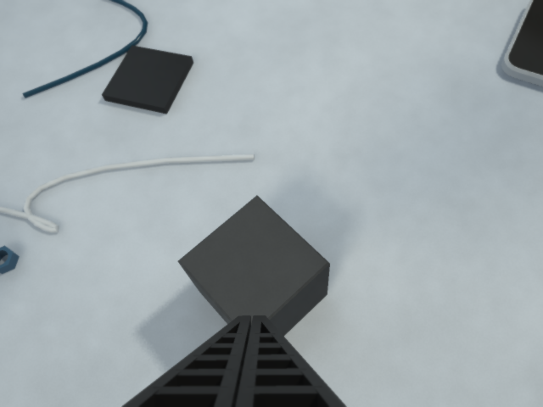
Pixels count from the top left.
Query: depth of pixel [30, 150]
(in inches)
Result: In this image, the depth of pixel [30, 150] is roughly 12 inches.
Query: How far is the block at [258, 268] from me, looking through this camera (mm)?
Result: The distance from the camera to the block at [258, 268] is 200 millimetres.
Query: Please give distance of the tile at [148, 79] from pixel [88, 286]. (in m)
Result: In the real scene, the tile at [148, 79] and pixel [88, 286] are separated by 0.14 metres, point to point.
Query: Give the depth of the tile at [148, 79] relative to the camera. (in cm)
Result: The estimated depth of the tile at [148, 79] from the camera is 31 centimetres.
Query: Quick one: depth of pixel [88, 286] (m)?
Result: The depth of pixel [88, 286] is 0.25 metres.
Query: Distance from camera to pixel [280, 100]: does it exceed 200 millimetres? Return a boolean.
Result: true
